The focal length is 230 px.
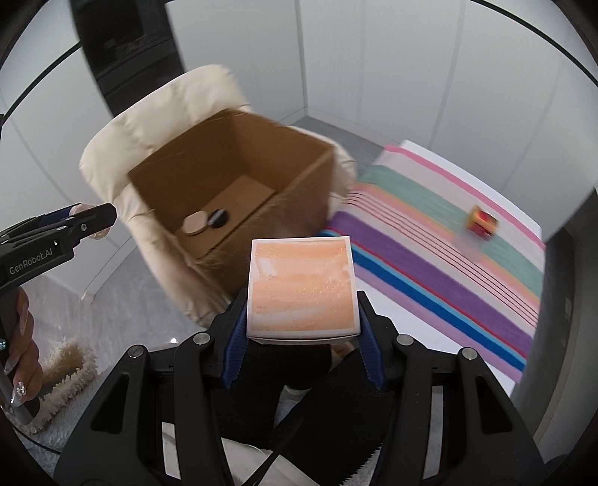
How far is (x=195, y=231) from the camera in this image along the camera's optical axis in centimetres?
50.4

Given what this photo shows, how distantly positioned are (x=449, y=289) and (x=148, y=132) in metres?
0.79

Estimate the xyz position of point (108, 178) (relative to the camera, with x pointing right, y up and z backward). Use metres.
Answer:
(-0.459, 0.138, -0.397)

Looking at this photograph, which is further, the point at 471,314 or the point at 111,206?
the point at 471,314

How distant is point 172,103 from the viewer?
484mm

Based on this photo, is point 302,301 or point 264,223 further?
point 264,223

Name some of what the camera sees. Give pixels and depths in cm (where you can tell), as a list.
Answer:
- square orange-and-white box [302,289]: 10.0 cm
- striped cloth [429,261]: 40.9 cm
- round beige lid [194,223]: 51.7 cm
- fluffy rug [63,378]
- black disc [218,218]: 51.9 cm
- small red-and-gold tin [482,221]: 36.1 cm

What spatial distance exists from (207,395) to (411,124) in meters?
1.32

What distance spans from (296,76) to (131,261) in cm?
147.2

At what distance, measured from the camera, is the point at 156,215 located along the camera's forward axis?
45.2 centimetres

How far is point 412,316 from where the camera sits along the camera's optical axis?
36.0 centimetres

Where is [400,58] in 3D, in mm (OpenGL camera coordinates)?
(473, 847, -773)

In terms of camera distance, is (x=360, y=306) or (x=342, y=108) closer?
(x=360, y=306)

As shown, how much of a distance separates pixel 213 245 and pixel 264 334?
1.456 feet

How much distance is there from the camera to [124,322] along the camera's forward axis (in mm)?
811

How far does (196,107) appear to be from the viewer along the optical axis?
529mm

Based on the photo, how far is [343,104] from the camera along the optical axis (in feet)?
4.06

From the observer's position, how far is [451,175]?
0.53 meters
